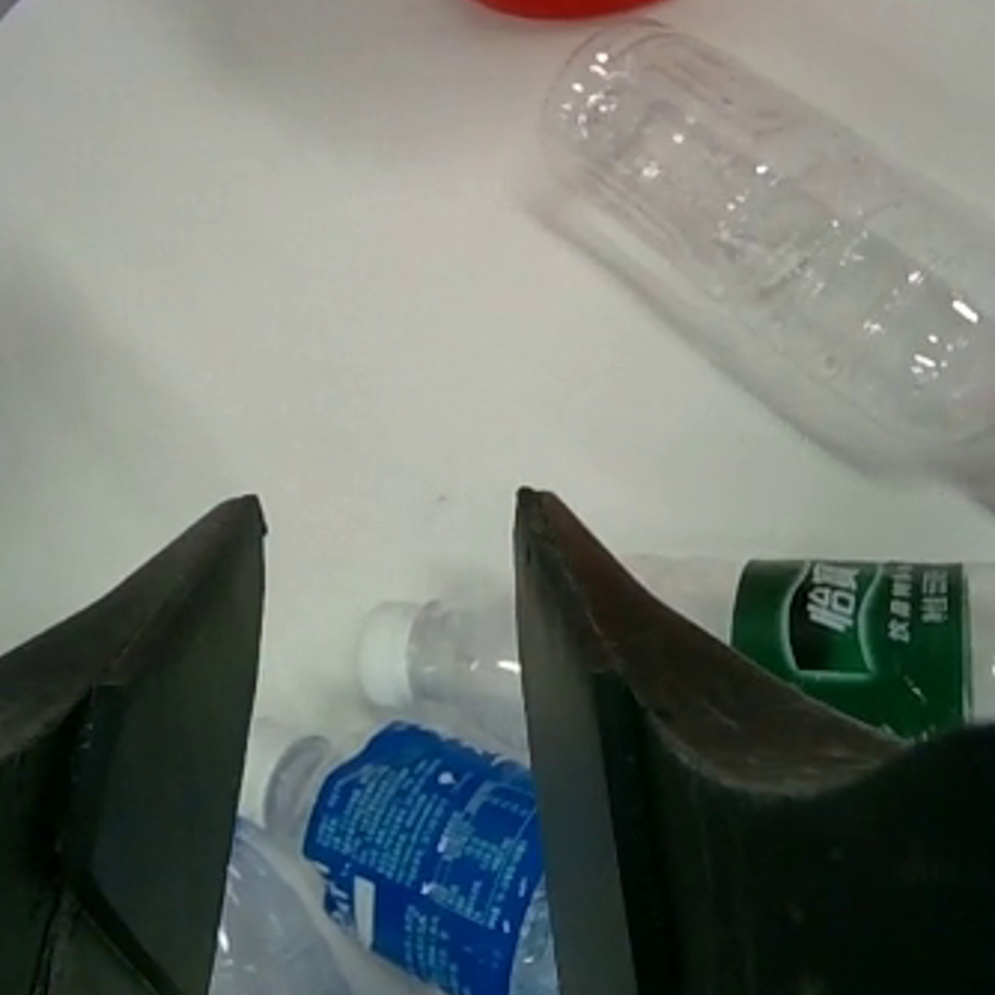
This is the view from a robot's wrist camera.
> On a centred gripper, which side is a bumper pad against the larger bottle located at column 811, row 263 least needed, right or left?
left
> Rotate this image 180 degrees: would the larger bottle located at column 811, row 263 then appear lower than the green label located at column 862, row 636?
yes
